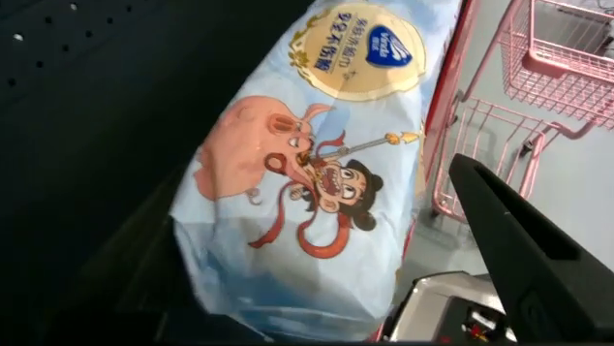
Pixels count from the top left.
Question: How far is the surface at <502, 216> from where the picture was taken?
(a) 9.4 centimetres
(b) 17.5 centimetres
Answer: a

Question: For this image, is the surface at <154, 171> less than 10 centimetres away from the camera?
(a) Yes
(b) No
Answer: b

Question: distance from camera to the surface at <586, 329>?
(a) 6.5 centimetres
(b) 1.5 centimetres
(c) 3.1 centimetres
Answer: a

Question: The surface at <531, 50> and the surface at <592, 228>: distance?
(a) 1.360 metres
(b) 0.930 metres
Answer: b

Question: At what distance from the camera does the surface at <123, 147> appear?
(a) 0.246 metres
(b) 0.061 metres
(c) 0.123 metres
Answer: a

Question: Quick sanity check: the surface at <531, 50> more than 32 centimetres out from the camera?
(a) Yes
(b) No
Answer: a

